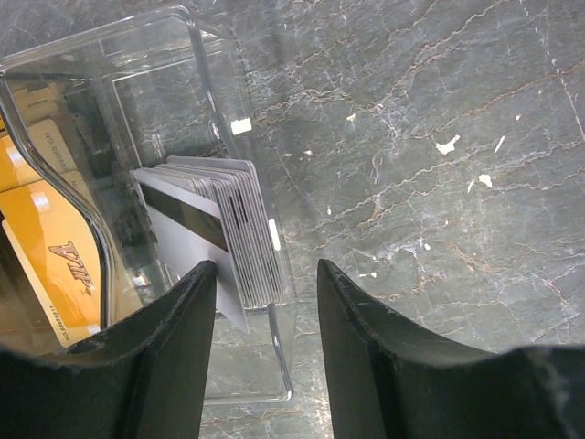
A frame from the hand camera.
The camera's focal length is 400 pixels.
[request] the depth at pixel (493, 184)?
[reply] 192 mm.
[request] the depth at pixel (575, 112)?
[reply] 177 mm.
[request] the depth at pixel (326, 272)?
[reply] 131 mm.
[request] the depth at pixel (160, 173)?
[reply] 171 mm.
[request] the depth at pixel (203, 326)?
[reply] 114 mm.
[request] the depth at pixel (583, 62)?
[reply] 170 mm.
